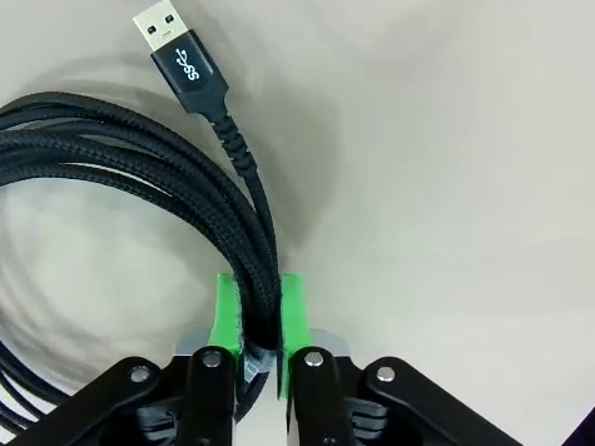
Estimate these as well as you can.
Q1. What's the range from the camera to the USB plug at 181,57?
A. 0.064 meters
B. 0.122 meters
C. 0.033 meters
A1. B.

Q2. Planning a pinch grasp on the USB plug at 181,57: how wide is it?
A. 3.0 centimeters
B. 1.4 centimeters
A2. B.

